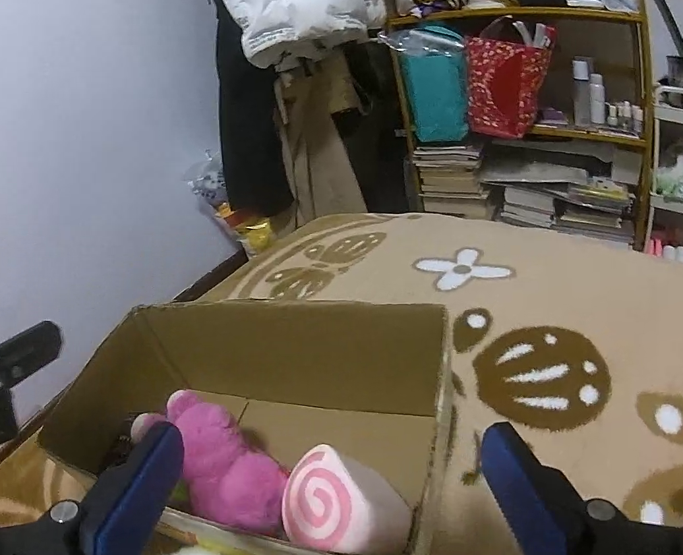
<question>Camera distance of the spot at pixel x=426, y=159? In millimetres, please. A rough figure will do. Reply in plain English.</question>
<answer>The depth of the spot at pixel x=426, y=159 is 1103 millimeters.</answer>
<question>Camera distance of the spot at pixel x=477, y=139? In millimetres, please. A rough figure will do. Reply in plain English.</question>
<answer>The depth of the spot at pixel x=477, y=139 is 1055 millimeters.</answer>
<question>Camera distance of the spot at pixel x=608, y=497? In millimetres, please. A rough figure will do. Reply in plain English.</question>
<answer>The depth of the spot at pixel x=608, y=497 is 195 millimeters.</answer>
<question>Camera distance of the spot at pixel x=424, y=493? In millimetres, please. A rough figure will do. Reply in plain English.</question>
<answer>The depth of the spot at pixel x=424, y=493 is 139 millimeters.</answer>
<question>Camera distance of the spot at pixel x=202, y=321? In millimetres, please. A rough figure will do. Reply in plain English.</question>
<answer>The depth of the spot at pixel x=202, y=321 is 287 millimeters.</answer>
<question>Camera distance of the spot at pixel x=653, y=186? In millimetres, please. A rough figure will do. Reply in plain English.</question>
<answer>The depth of the spot at pixel x=653, y=186 is 790 millimeters.</answer>
